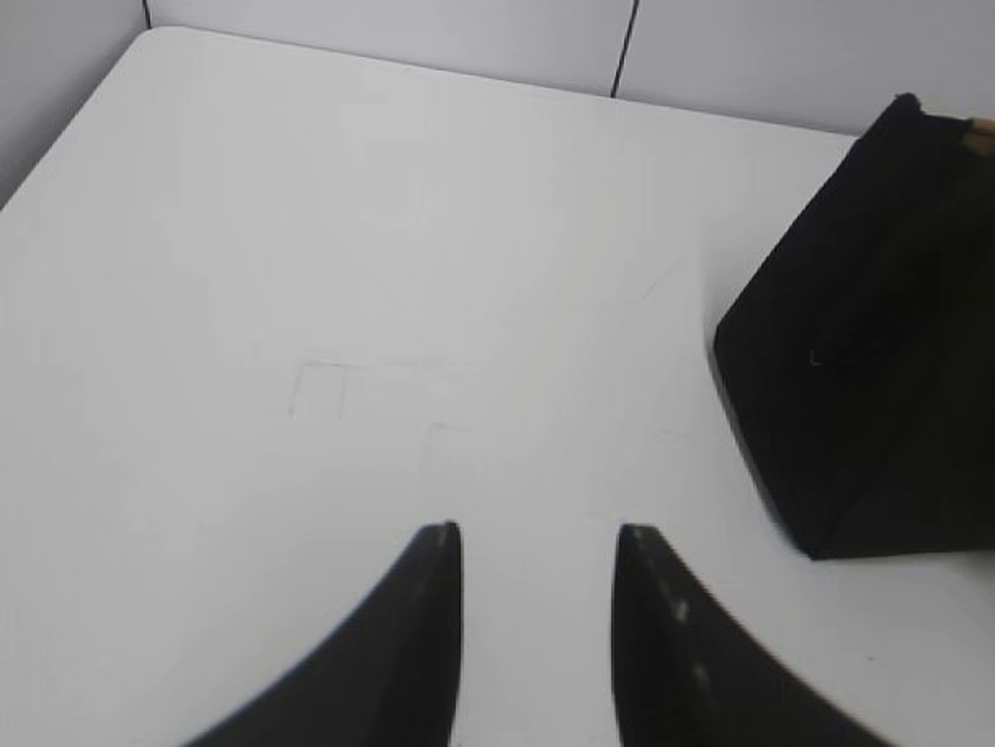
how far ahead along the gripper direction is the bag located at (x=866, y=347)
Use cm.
25.3 cm
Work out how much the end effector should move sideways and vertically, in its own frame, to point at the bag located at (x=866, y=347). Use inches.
6.0 in right, 1.9 in down
